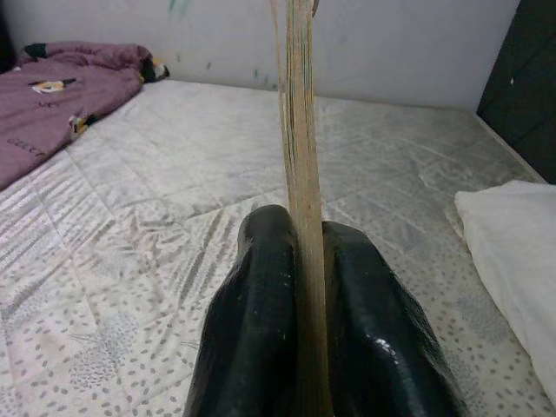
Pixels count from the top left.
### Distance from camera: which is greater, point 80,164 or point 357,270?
point 80,164

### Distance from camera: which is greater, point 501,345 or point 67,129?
point 67,129

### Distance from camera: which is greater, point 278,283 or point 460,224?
point 460,224

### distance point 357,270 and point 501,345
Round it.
56cm

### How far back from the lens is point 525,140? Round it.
102cm

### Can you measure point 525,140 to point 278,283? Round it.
121cm

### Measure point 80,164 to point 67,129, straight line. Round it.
16cm

